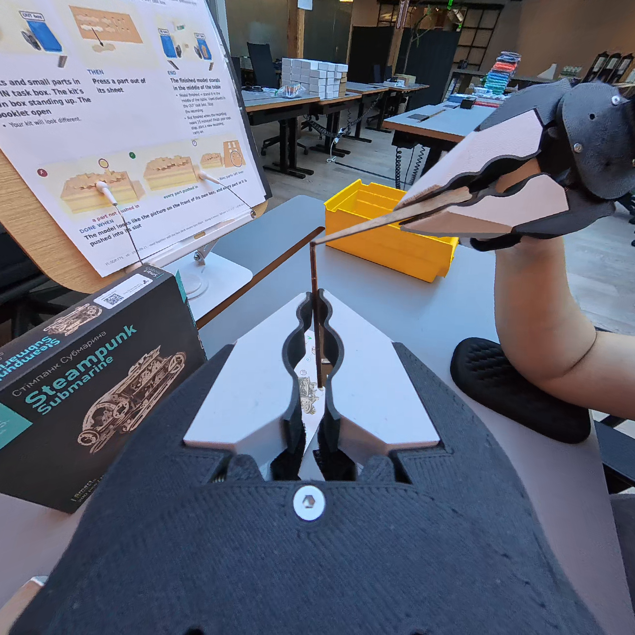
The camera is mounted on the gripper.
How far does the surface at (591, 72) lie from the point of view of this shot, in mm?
~4803 mm
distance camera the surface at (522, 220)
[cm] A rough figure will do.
~16 cm
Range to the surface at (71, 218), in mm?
~265 mm
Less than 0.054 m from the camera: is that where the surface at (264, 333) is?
No
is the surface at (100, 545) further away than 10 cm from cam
No
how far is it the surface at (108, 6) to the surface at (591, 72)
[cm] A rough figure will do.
~800 cm
